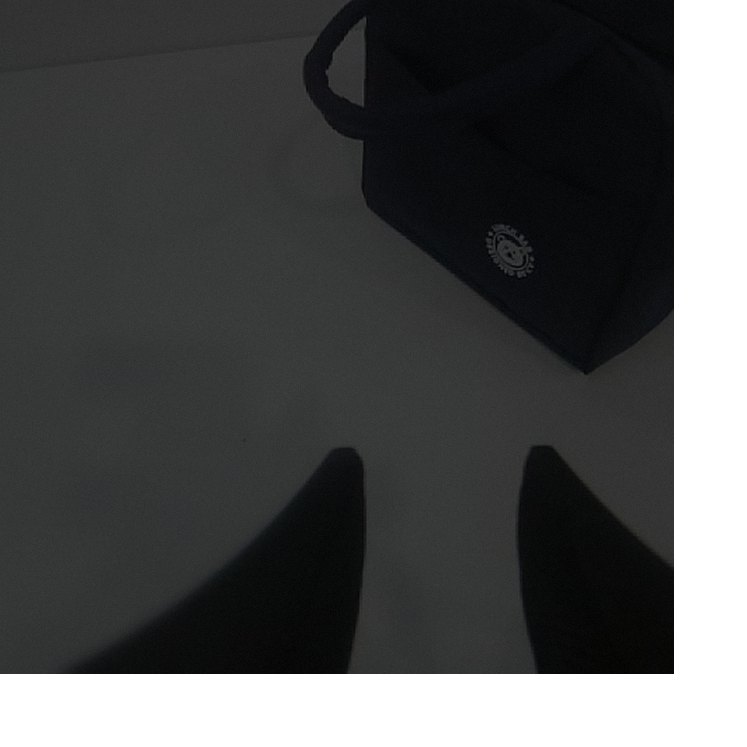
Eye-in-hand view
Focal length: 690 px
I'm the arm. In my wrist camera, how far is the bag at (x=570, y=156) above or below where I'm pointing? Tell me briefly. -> You need 1.2in up.
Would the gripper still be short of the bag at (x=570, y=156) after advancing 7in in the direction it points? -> Yes.
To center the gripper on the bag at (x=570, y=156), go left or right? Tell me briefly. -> Should be right.
